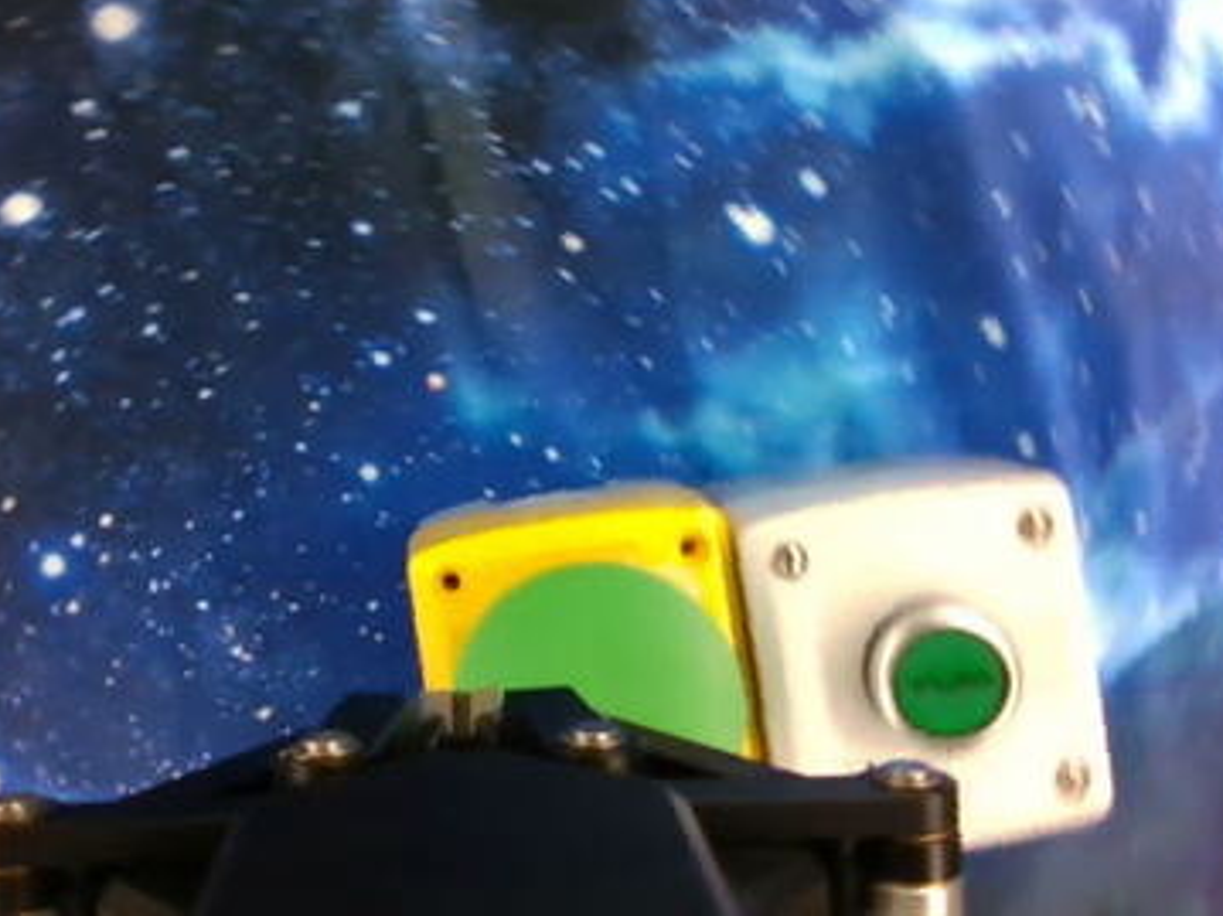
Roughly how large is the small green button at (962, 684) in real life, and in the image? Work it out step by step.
Actual span ≈ 2.4 cm
Edges: (890, 684), (1010, 684)
Span in the image = 1010 − 890 = 120 px
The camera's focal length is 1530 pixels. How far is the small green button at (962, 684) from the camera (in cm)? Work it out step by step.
Distance from the camera = focal length × actual span / span in the image = 1530 × 2.4 / 120 = 30.6 cm
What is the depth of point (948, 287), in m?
0.396
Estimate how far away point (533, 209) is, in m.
0.395
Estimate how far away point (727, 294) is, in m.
0.395
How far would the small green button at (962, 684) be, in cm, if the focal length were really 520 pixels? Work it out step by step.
Distance from the camera = focal length × actual span / span in the image = 520 × 2.4 / 120 = 10.4 cm
